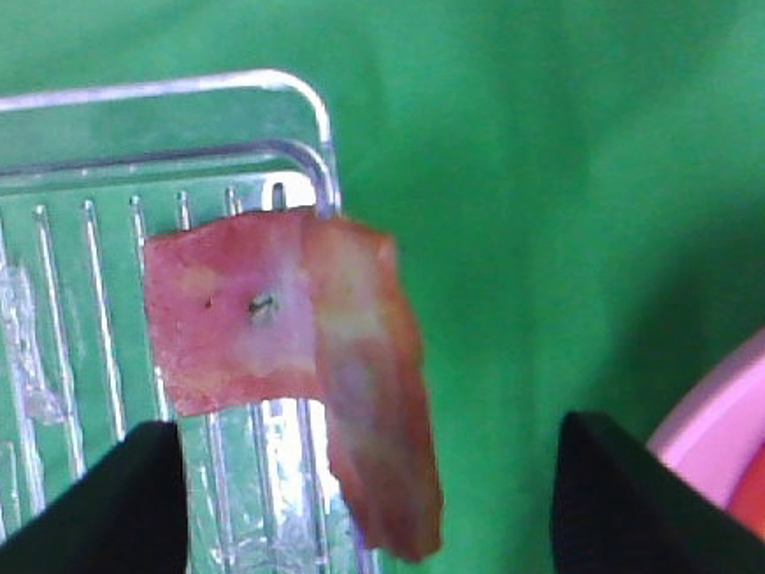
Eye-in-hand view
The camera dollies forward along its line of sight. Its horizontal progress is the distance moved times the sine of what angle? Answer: 11 degrees
